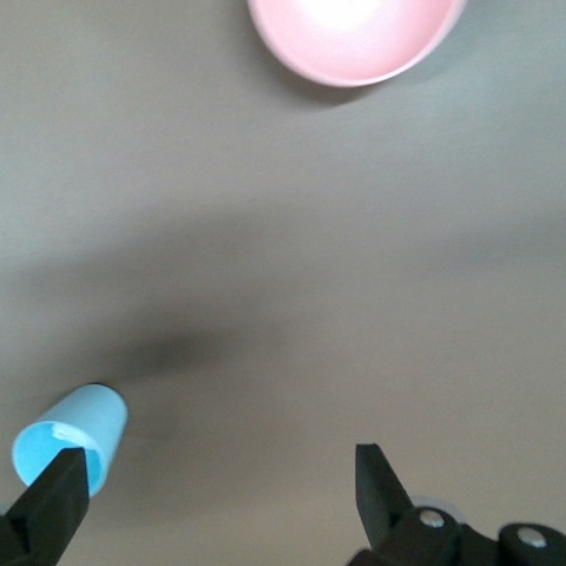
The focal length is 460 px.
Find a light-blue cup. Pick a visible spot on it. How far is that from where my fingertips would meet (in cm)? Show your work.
Where the fingertips would meet: at (223, 450), depth ≈ 16.4 cm
Light-blue cup: at (90, 419), depth ≈ 37.7 cm
Ahead = object depth − fingertip depth = 37.7 − 16.4 = 21.3 cm
Right of the fingertips ≈ -12.5 cm
Down from the fingertips ≈ 5.2 cm
Straight-line distance = √(ahead² + right² + down²) = √(21.3² + (-12.5)² + 5.2²) = 25.2 cm
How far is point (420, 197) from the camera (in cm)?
36.3
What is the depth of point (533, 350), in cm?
39.0
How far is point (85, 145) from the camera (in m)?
0.371
